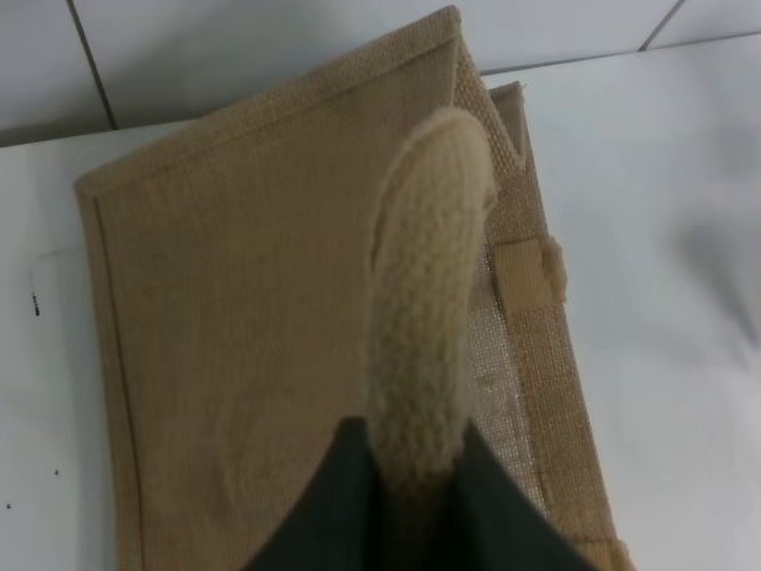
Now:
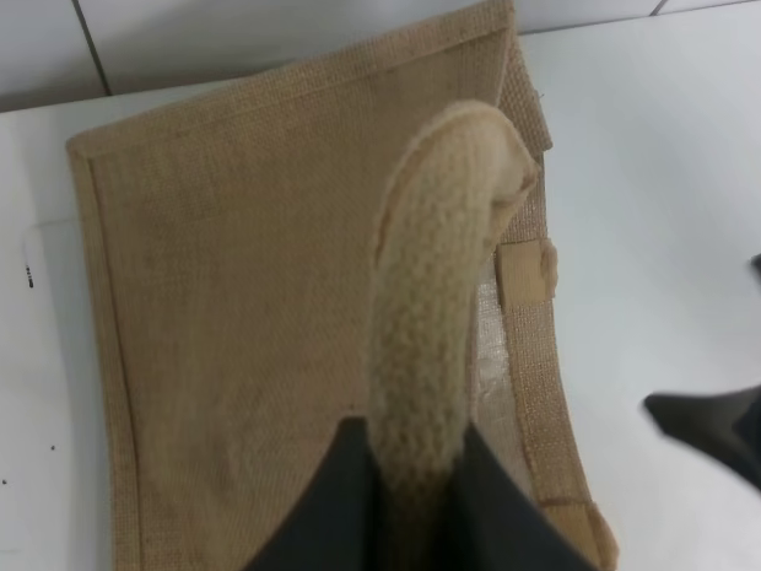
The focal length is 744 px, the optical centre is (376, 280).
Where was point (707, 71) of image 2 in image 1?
[696, 105]
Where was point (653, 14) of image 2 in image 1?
[641, 49]
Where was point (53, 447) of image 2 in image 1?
[56, 472]
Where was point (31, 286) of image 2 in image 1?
[37, 314]
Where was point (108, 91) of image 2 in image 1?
[113, 124]
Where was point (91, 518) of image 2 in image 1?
[93, 544]
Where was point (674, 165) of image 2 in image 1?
[665, 195]
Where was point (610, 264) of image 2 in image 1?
[604, 292]
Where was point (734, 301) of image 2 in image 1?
[726, 328]
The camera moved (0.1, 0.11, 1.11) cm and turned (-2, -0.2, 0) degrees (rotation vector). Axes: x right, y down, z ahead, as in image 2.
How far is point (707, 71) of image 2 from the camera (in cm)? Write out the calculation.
Match in image 1: (696, 105)
Lens distortion: small
Corrected for the turn = (696, 105) rotated by (2, 0.2, 0) degrees = (702, 77)
Parallax in y = 77 − 71 = 6 px, too small to triangulate
Estimated depth ≈ 57.8 cm
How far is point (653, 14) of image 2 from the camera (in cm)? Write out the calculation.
Match in image 1: (641, 49)
Lens distortion: small
Corrected for the turn = (641, 49) rotated by (2, 0.2, 0) degrees = (647, 20)
Parallax in x = 647 − 653 = -6 px, too small to triangulate
Estimated depth ≈ 58.2 cm
